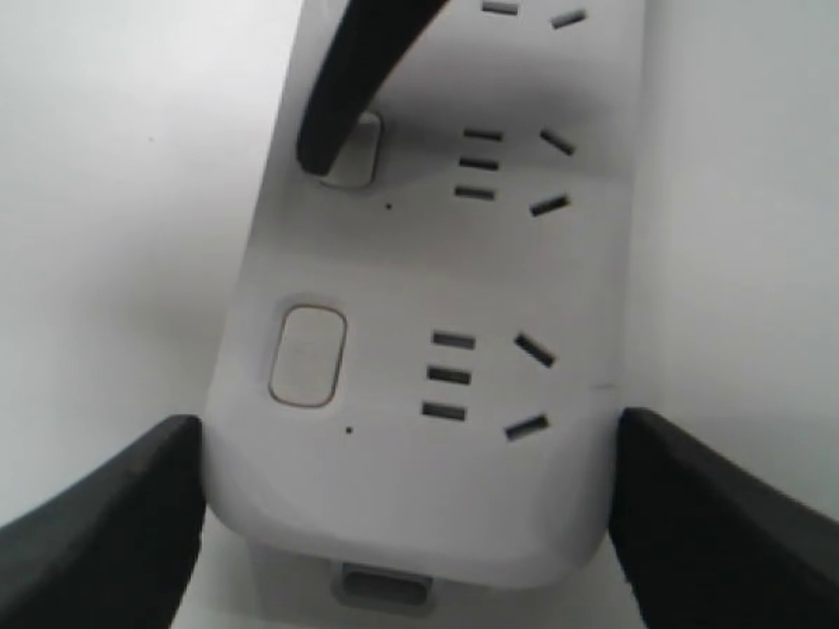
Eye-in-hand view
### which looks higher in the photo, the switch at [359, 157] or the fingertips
the switch at [359, 157]

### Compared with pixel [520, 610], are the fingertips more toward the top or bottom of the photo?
top

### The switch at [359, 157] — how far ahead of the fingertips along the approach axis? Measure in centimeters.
approximately 3 centimeters

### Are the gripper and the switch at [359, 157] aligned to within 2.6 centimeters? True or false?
false

